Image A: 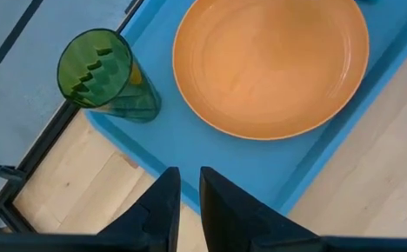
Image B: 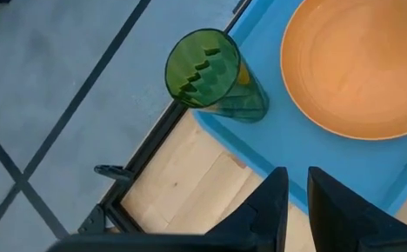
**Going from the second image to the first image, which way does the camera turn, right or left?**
Right

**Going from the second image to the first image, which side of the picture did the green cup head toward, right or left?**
Left

